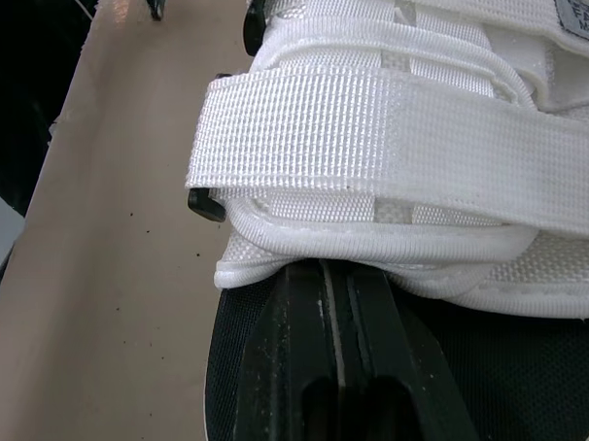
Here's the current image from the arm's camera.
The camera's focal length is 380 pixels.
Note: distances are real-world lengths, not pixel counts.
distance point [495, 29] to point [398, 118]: 1.6 in
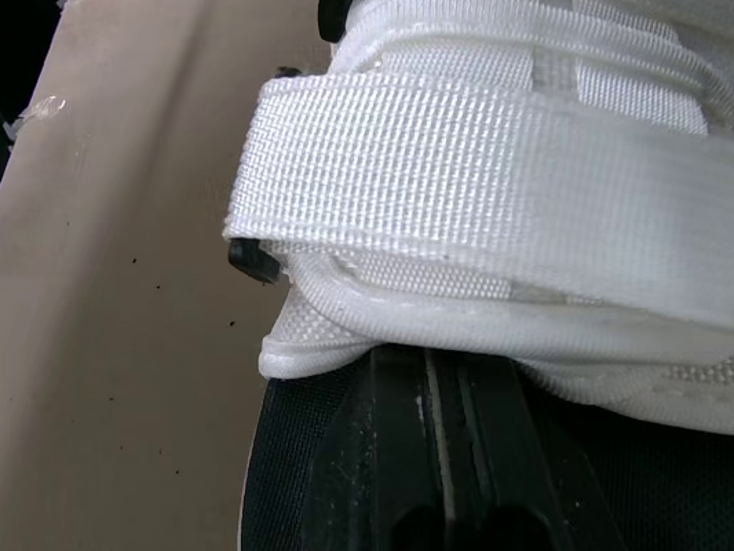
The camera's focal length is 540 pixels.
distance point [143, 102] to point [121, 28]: 1.7 in
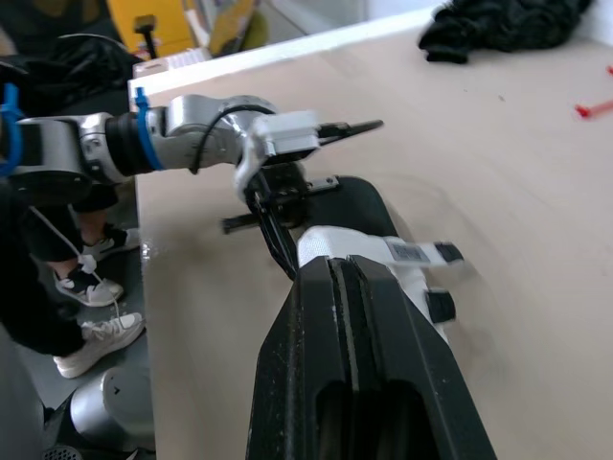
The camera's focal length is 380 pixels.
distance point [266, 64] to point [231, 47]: 8.8 in
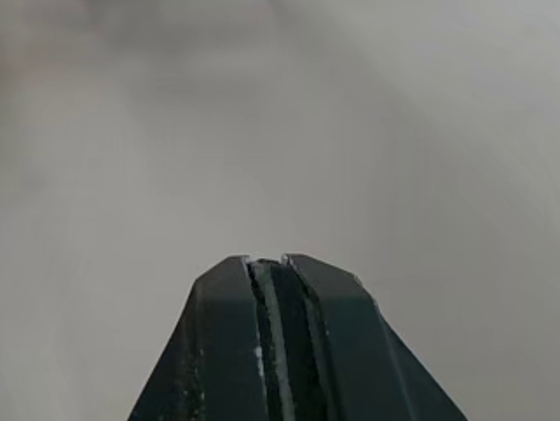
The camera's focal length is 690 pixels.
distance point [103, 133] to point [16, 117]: 1.5 in
